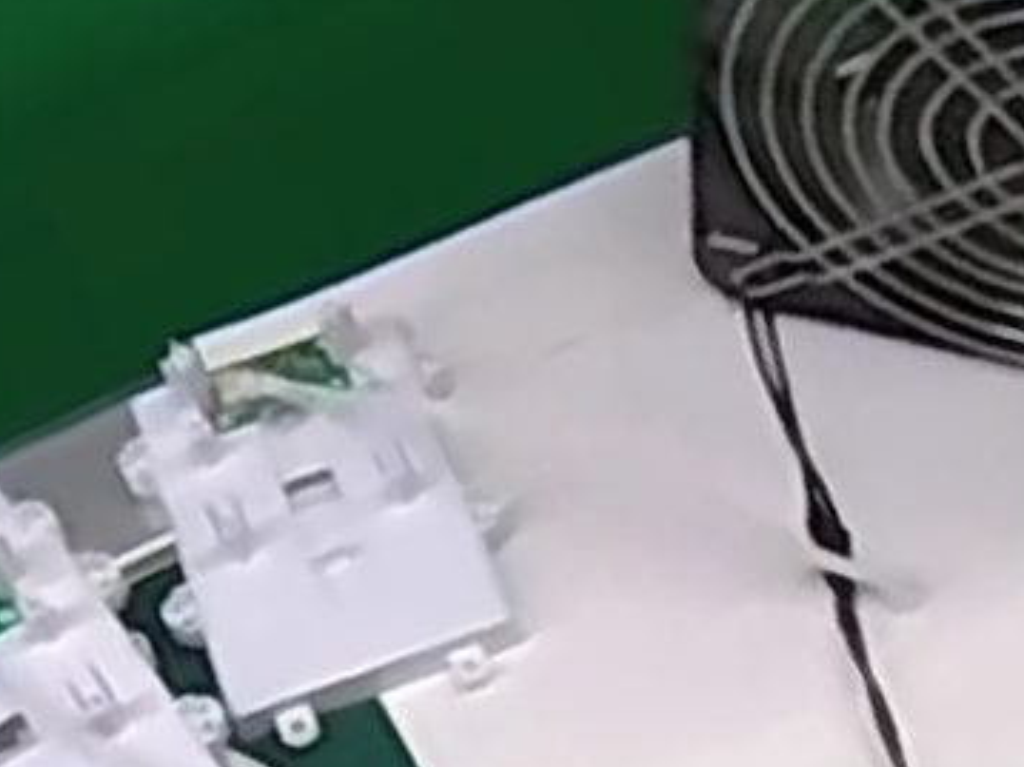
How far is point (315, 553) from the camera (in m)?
0.433
